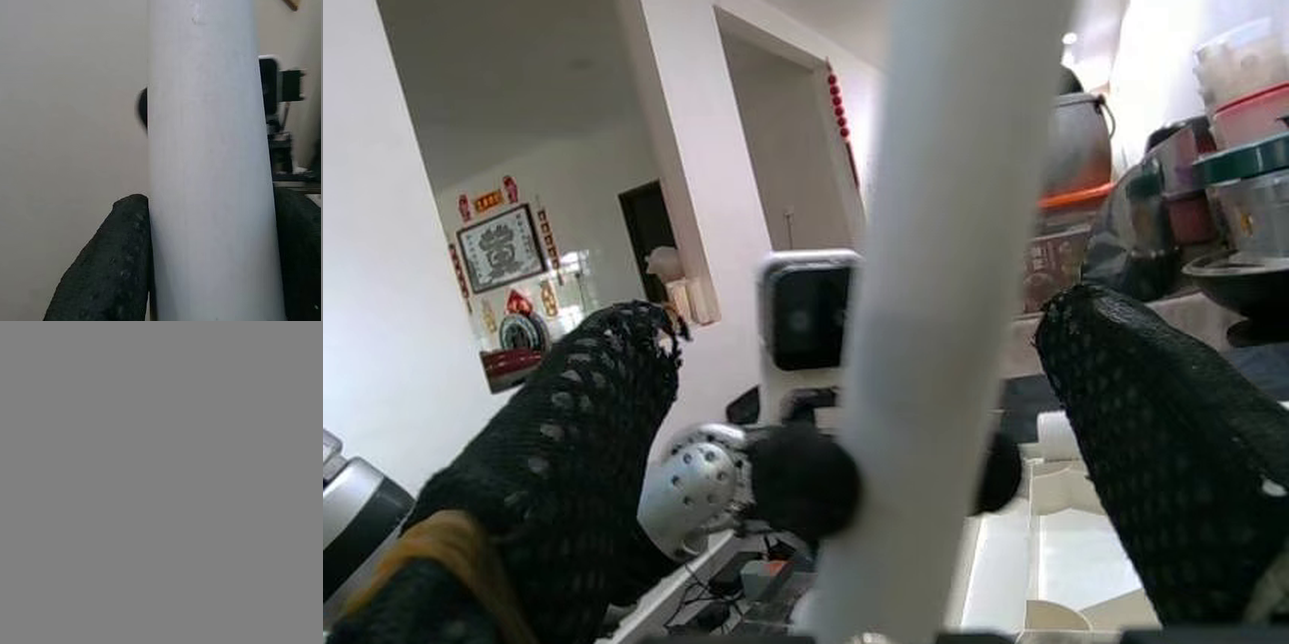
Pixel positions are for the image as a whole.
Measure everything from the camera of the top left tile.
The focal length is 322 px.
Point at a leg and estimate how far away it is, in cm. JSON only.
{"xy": [208, 185], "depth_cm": 8.1}
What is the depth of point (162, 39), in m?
0.089
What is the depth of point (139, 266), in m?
0.071
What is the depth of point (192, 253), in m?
0.078
